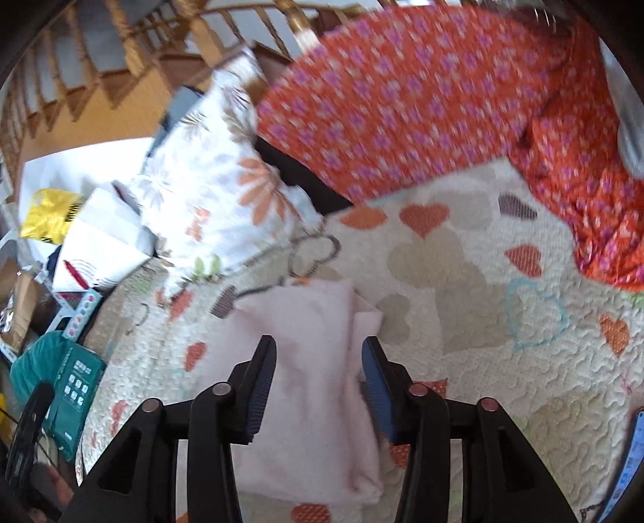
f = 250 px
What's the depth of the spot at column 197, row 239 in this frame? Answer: around 49.1 cm
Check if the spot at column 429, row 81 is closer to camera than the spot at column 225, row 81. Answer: yes
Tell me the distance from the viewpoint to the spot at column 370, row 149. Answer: around 44.4 cm
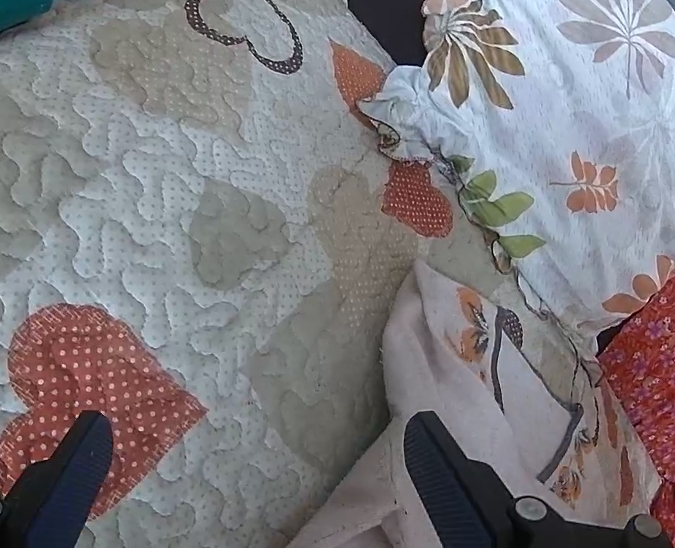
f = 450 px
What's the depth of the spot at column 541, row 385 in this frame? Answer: around 41.2 cm
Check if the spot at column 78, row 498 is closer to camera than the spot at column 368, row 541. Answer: yes
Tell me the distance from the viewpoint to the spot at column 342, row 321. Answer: around 27.4 cm
